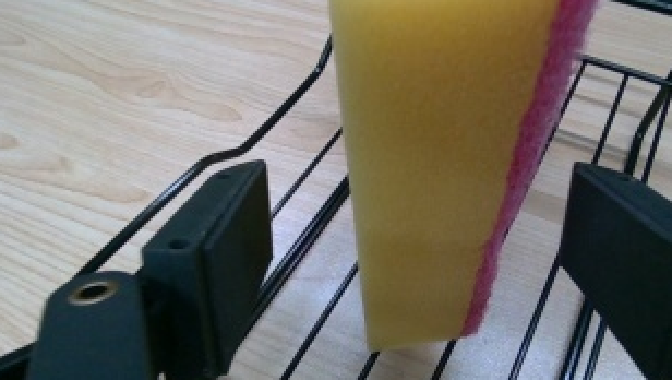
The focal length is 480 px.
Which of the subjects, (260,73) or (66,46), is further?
(66,46)

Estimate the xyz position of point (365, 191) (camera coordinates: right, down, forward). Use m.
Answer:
(0.005, 0.000, 0.080)

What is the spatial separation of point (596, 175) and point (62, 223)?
0.694 feet

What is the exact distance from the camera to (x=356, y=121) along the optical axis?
68mm

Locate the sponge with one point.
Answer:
(441, 114)

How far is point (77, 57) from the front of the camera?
290 mm

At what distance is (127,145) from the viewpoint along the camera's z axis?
0.790ft

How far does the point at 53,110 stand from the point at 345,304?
19.4 cm

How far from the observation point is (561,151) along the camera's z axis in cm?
20.8

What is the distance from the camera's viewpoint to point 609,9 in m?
0.266

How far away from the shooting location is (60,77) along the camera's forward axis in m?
0.280

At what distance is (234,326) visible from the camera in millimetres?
83

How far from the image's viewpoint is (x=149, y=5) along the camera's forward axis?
317 mm

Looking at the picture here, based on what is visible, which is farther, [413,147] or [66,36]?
[66,36]

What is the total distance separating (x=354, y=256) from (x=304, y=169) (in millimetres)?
51

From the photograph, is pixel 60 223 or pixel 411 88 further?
pixel 60 223

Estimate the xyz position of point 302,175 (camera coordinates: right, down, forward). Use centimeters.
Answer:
(-1.4, -0.6, 21.5)
